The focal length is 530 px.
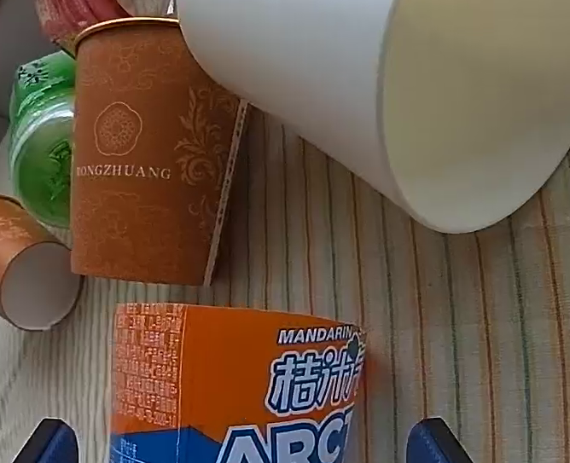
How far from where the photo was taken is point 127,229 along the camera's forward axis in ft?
0.505

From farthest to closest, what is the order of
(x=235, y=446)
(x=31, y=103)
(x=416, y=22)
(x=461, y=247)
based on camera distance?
(x=31, y=103)
(x=461, y=247)
(x=235, y=446)
(x=416, y=22)

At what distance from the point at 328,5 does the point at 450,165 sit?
35 millimetres

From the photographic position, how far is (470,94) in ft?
0.279

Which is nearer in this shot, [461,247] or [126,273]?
[461,247]

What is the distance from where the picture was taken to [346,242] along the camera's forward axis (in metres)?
0.154

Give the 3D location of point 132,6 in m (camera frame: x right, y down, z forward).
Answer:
(-0.053, -0.083, 0.172)

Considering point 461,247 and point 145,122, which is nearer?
point 461,247

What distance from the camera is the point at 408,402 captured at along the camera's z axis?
0.127 m

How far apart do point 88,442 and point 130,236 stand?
0.137m

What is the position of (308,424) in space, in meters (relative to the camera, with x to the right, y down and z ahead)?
(0.005, 0.039, 0.101)

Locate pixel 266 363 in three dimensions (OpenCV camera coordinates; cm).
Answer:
(-0.3, 2.5, 9.8)

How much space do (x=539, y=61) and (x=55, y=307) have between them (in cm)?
25.7

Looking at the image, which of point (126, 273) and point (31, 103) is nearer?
point (126, 273)

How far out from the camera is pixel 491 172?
101 mm

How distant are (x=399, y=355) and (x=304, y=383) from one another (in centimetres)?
4.1

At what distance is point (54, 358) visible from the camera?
0.280 metres

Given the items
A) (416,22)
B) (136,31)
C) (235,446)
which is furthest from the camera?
(136,31)

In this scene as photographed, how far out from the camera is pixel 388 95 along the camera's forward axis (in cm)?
7.5

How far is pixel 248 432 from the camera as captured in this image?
0.312 feet

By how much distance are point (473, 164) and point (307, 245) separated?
7.6 centimetres

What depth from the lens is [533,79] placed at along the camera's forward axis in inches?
3.69

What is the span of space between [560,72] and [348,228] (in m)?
0.077
